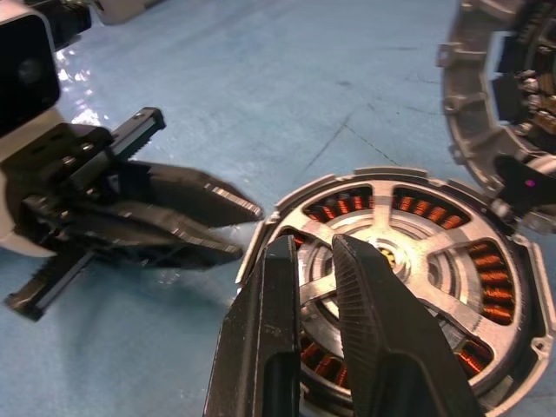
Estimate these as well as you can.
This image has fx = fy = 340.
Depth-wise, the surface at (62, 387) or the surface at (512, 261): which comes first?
surface at (512, 261)
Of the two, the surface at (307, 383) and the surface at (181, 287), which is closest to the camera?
surface at (307, 383)
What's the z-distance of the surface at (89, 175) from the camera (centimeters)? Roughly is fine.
14
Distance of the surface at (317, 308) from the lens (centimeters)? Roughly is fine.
11
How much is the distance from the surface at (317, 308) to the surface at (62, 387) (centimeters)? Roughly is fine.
12
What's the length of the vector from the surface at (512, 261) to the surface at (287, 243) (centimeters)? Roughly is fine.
8
